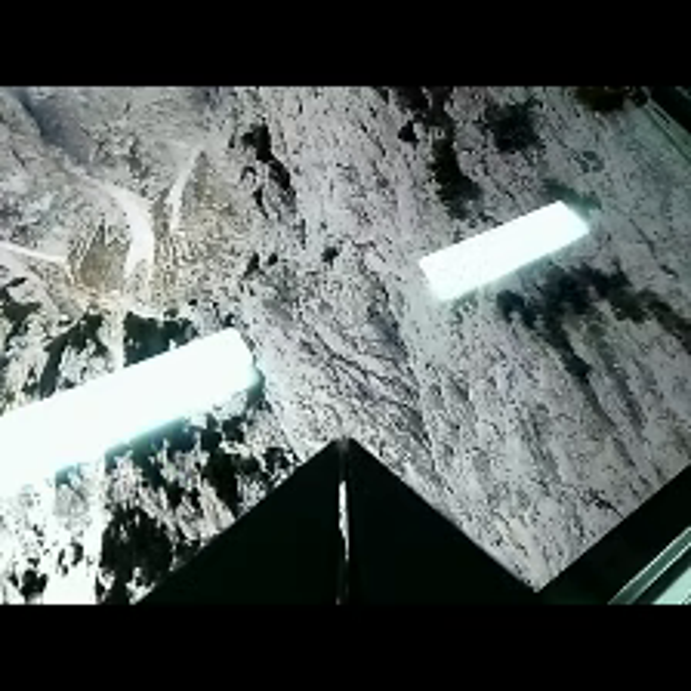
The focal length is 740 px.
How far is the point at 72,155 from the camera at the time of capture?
57.4cm

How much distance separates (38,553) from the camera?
439 mm

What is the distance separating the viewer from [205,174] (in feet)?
1.978

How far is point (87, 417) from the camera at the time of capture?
486mm

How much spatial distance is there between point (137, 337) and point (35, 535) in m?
0.149

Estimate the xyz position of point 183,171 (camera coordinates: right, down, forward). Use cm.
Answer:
(-11.2, -15.1, 59.8)

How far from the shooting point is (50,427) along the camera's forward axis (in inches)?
18.75

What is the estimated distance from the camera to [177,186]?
23.20 inches

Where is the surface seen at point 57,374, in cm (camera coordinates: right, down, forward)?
(-17.6, 1.1, 49.3)

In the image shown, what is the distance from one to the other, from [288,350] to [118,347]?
0.120 meters

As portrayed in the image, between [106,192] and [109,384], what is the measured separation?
0.161 metres

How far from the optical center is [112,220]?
1.830 feet

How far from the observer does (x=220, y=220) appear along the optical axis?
58.4 centimetres

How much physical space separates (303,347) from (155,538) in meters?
0.173

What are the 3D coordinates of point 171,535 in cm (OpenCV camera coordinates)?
(-9.4, 11.1, 46.3)

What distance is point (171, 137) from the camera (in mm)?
612

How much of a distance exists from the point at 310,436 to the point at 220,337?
0.097 m

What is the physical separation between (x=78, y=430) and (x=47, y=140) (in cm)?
24.2
